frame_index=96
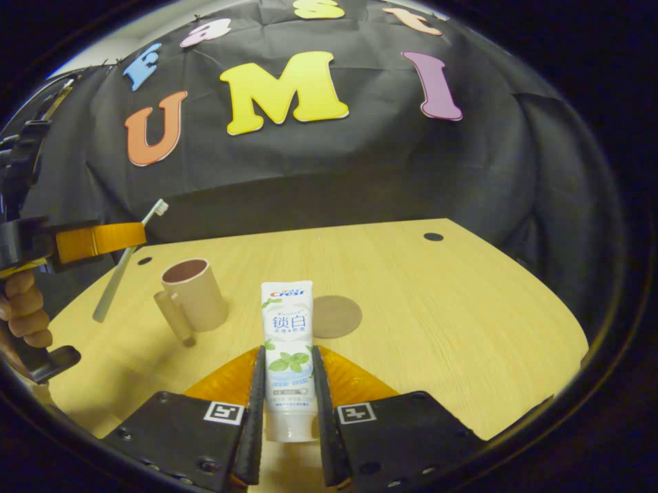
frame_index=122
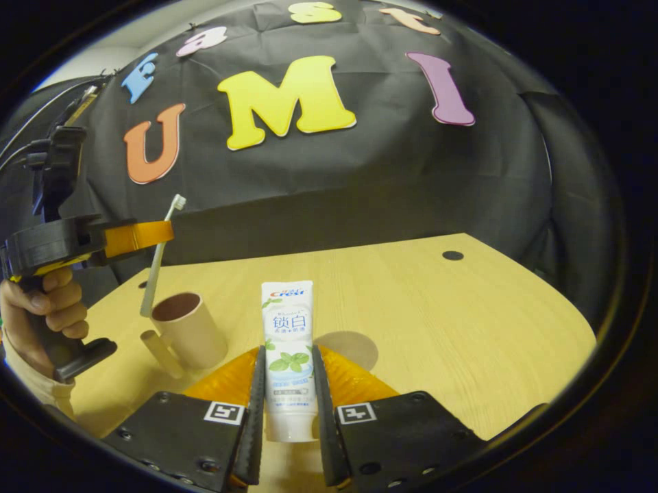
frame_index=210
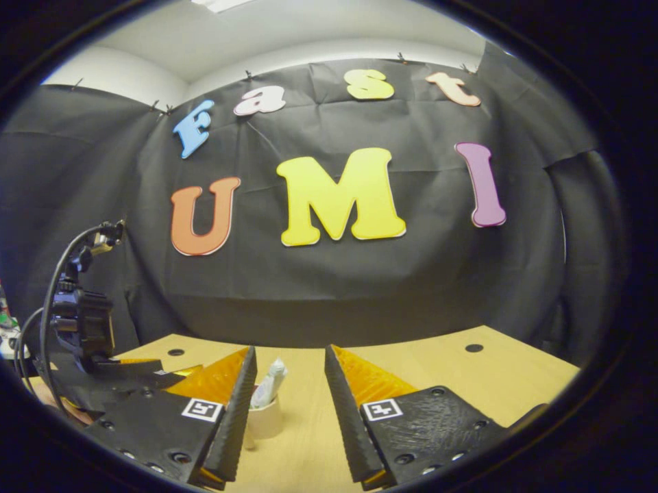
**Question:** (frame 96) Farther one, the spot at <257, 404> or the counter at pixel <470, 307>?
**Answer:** counter at pixel <470, 307>

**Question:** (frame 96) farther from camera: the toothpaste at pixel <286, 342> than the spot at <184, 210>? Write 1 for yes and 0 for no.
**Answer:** 0

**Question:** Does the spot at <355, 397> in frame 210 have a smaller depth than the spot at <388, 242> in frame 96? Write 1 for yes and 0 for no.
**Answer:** 1

